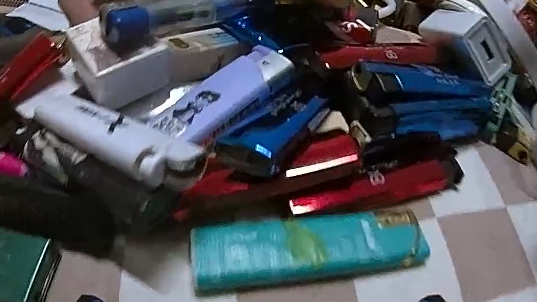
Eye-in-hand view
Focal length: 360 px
- Toward which side of the image, left or right, must the dark green lighter seen at (x=7, y=270) move to be horizontally centred?
[A] left
[B] right
- B
- Moving the dark green lighter seen at (x=7, y=270) horizontally to reach the teal lighter seen at (x=309, y=252): right or left?
[A] right
[B] left
- A
- I need to know whether the teal lighter seen at (x=309, y=252) is narrow enough for fingers that open to 3.6 centimetres. Is it?
[A] No
[B] Yes
- B
